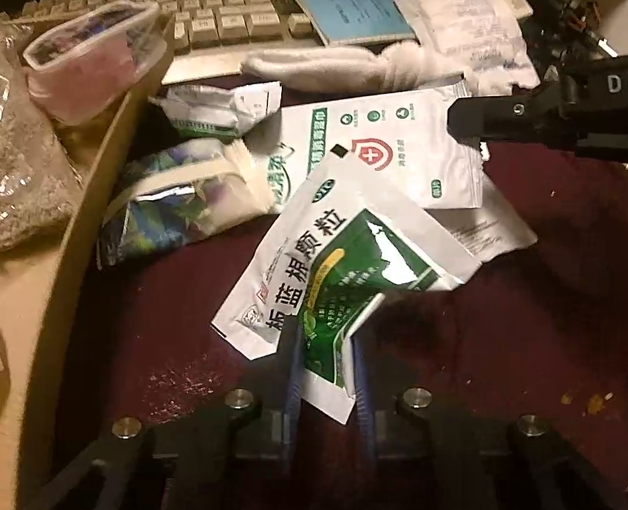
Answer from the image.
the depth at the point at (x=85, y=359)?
5.0 in
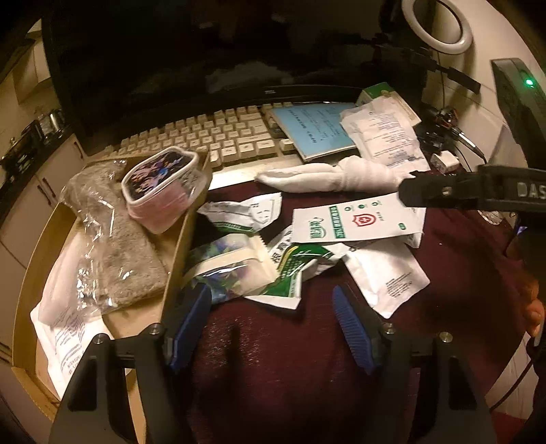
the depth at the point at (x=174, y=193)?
5.5 in
